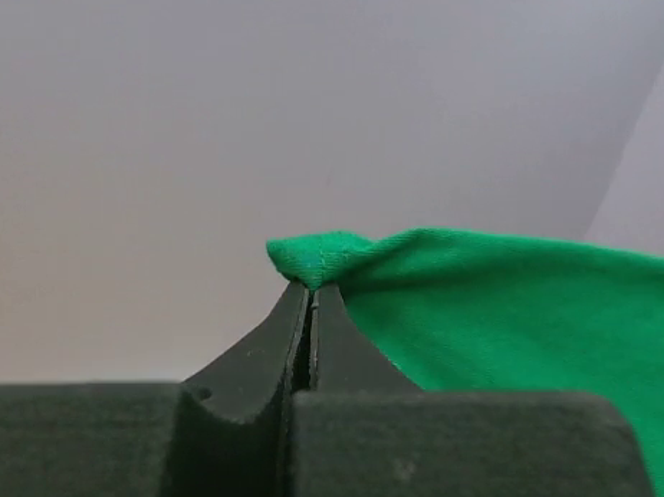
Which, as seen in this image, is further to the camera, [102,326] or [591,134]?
[591,134]

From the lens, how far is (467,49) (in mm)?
690

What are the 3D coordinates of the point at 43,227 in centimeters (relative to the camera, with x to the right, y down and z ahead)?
(-30.0, -2.2, 58.4)

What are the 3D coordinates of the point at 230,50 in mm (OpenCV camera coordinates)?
(-104, -202, 566)

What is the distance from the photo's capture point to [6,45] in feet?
1.58

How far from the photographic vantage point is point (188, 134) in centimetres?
59.5

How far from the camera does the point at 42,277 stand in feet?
2.01

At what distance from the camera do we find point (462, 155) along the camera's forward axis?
2.559 ft

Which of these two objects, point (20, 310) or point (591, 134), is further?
point (591, 134)

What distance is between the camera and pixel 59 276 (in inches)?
24.38

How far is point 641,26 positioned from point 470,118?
312 millimetres

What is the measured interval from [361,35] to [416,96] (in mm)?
116

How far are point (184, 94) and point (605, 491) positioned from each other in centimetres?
59.0

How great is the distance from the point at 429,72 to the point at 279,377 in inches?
25.90

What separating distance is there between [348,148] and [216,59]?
0.20 meters

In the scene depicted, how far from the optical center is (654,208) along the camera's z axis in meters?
0.89

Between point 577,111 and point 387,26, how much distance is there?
1.224ft

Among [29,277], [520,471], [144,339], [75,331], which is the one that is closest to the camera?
[520,471]

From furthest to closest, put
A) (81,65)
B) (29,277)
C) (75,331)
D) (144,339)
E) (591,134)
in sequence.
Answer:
(591,134) → (144,339) → (75,331) → (29,277) → (81,65)

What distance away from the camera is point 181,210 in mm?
639

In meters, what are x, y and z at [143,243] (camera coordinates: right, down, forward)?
(-0.215, -0.006, 0.641)

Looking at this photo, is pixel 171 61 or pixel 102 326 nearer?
pixel 171 61

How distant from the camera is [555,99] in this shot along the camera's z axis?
80.1 cm
